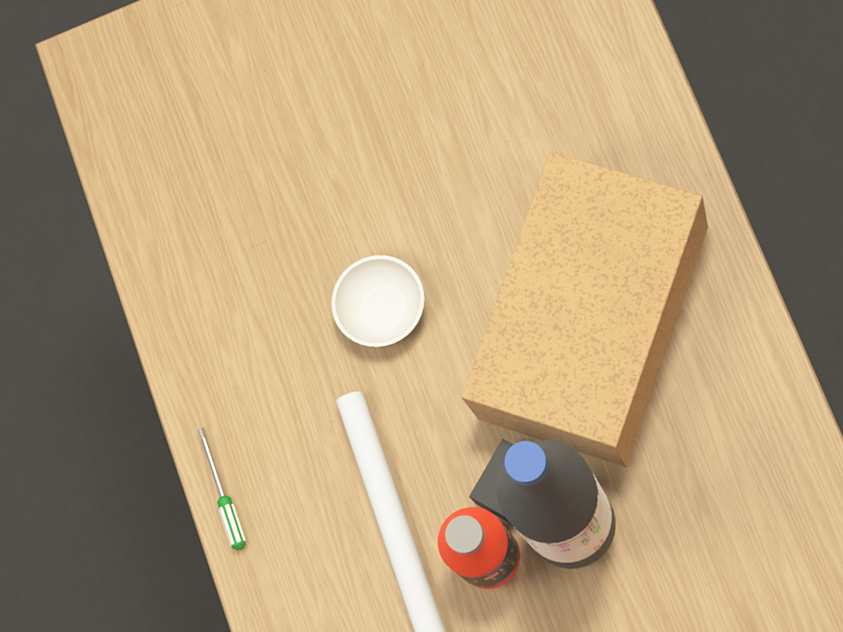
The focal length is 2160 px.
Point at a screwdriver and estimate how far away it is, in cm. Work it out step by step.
Pixel: (225, 503)
Edge pixels: (200, 428), (240, 549)
Apparent span = √((240 - 200)² + (549 - 428)²) = 127 px
True span ≈ 11.6 cm
Depth = focal length × true span / apparent span = 2160 × 11.6 / 127 = 197.3 cm
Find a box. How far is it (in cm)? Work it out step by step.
Pixel: (586, 307)
Edge pixels: (504, 278), (670, 335)
Apparent span = √((670 - 504)² + (335 - 278)²) = 176 px
True span ≈ 15.2 cm
Depth = focal length × true span / apparent span = 2160 × 15.2 / 176 = 186.5 cm
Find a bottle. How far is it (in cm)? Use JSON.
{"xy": [478, 548], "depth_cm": 173.4}
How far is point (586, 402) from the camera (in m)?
1.775
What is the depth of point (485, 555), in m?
1.749
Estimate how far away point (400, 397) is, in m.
1.902
